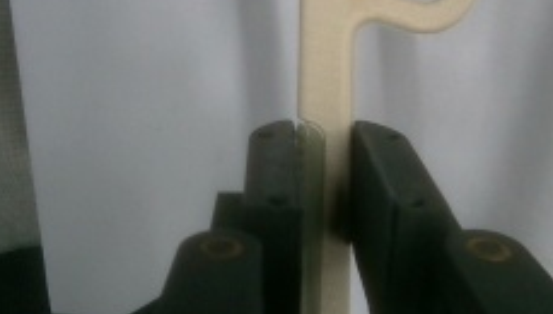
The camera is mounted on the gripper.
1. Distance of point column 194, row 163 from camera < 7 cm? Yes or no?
No.
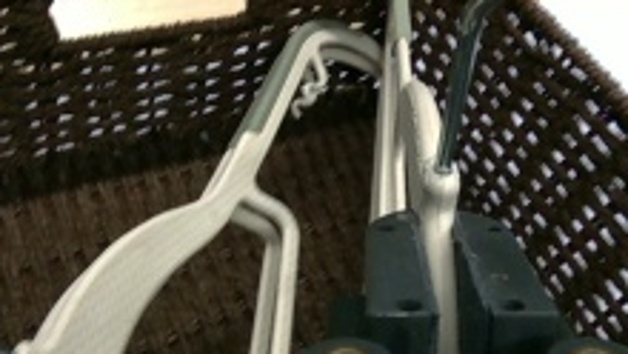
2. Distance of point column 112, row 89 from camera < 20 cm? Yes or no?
No.
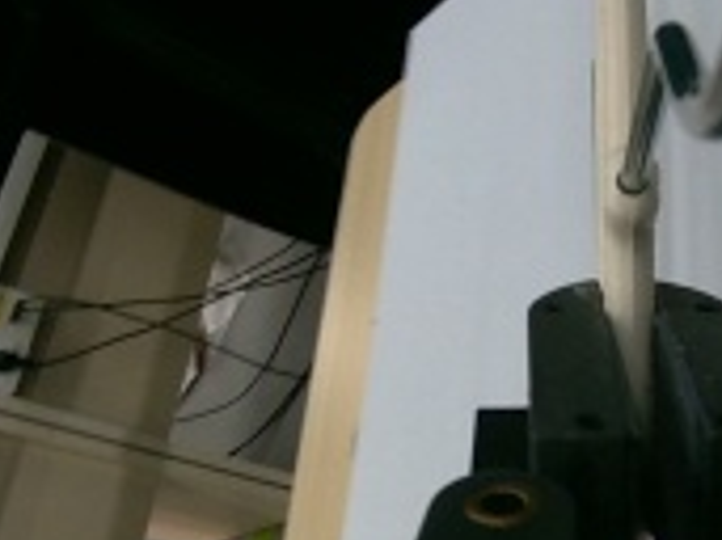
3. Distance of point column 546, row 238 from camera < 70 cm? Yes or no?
Yes.
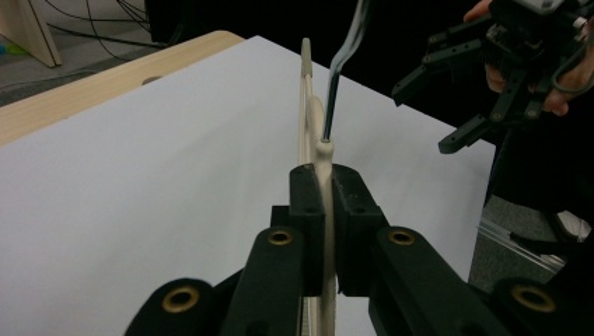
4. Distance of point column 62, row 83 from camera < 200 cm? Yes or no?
Yes.
